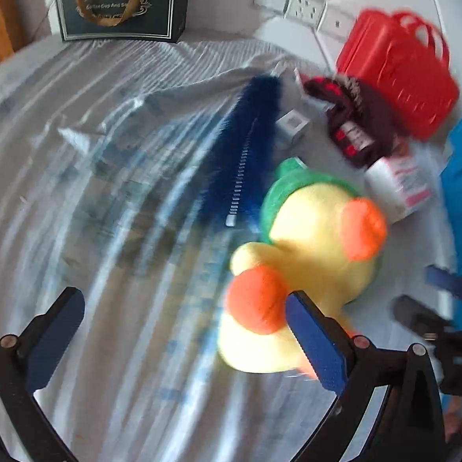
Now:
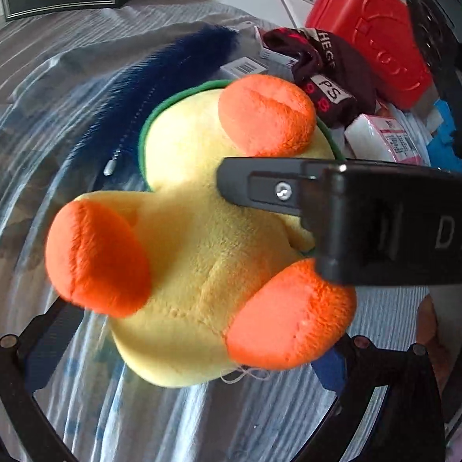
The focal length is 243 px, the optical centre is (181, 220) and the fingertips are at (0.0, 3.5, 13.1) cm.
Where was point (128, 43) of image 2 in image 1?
[198, 89]
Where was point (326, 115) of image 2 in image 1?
[352, 159]
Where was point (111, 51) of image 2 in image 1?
[185, 96]
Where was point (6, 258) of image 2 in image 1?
[125, 268]
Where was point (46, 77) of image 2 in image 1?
[133, 115]
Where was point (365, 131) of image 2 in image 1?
[382, 173]
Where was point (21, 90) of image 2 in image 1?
[110, 124]
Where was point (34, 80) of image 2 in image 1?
[122, 117]
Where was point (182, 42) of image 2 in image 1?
[247, 95]
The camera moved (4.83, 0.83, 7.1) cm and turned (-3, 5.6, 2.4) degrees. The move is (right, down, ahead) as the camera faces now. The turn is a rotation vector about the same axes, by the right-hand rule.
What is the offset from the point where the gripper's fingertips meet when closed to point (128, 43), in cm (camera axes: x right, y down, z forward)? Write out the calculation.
In image 1: (198, 89)
Lens distortion: too large to triangulate
Depth by eye ≈ 22.6 cm
Right of the camera ≈ -6.2 cm
Down from the camera ≈ -20.8 cm
Offset = (right, down, depth) - fingertips = (-6.2, -20.8, 22.6) - (0.0, 3.5, 13.1) = (-6.2, -24.3, 9.5) cm
Would the fingertips close on that exact spot? no
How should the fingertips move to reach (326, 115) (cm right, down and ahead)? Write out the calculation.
In image 1: (352, 159)
Lens distortion: too large to triangulate
Depth by eye ≈ 23.0 cm
Right of the camera ≈ 17.1 cm
Down from the camera ≈ -12.4 cm
Offset = (right, down, depth) - fingertips = (17.1, -12.4, 23.0) - (0.0, 3.5, 13.1) = (17.1, -15.9, 9.9) cm
Would the fingertips close on that exact spot? no
